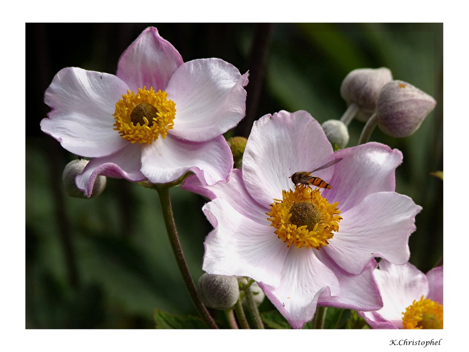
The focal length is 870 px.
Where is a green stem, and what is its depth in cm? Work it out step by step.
Location: (180, 253)
Edges: (157, 185), (211, 327)
Size in the image = √((211 - 157)² + (327 - 185)²) = 152 px
Actual size ≈ 3.7 cm
Depth = focal length × actual size / size in the image = 870 × 3.7 / 152 = 21.2 cm
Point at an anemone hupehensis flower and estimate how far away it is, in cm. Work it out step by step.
Location: (306, 218)
Edges: (183, 186), (408, 246)
Size in the image = √((408 - 183)² + (246 - 186)²) = 233 px
Actual size ≈ 5.6 cm
Depth = focal length × actual size / size in the image = 870 × 5.6 / 233 = 20.9 cm
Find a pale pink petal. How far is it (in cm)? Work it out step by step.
Location: (374, 231)
Edges: (334, 259), (414, 203)
Size in the image = √((414 - 334)² + (259 - 203)²) = 98 px
Actual size ≈ 2.3 cm
Depth = focal length × actual size / size in the image = 870 × 2.3 / 98 = 20.4 cm
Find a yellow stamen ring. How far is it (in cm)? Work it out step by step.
Location: (307, 225)
Edges: (270, 208), (338, 227)
Size in the image = √((338 - 270)² + (227 - 208)²) = 71 px
Actual size ≈ 1.7 cm
Depth = focal length × actual size / size in the image = 870 × 1.7 / 71 = 20.8 cm
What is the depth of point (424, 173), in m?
0.332
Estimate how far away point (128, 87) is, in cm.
22.2
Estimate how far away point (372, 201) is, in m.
0.210
